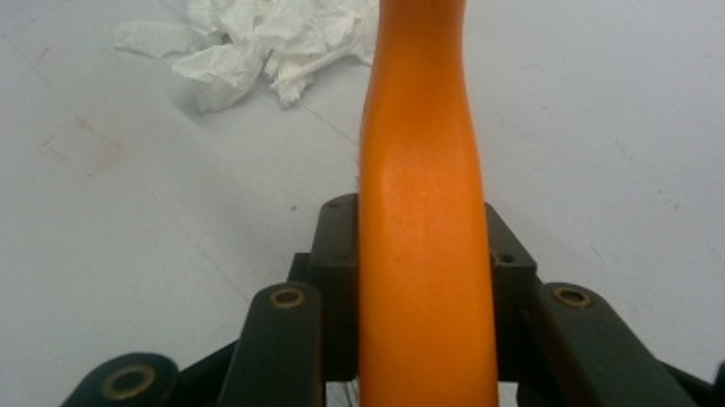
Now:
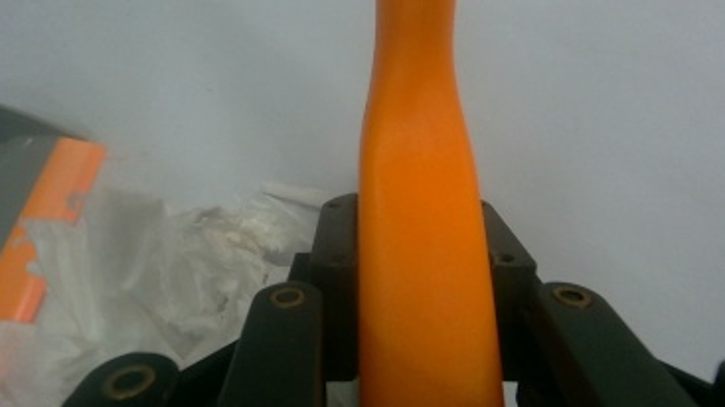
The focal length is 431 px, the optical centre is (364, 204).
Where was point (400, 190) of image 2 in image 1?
moved
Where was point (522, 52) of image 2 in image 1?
out of view
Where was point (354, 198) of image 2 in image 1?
on the gripper
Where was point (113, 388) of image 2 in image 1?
on the gripper
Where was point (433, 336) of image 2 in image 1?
moved
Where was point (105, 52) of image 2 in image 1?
out of view
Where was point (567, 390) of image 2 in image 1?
on the gripper
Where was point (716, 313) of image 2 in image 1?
[482, 0]
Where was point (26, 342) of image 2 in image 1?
[140, 32]
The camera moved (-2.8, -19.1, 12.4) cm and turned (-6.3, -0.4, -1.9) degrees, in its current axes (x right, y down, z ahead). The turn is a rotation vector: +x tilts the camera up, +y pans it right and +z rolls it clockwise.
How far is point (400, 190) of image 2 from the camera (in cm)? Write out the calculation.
Same point in image 1: it moved, so can't triangulate
Estimated depth: about 8.1 cm
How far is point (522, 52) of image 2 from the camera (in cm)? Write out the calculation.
Same point in image 1: out of view, so can't triangulate
Estimated depth: about 17.8 cm
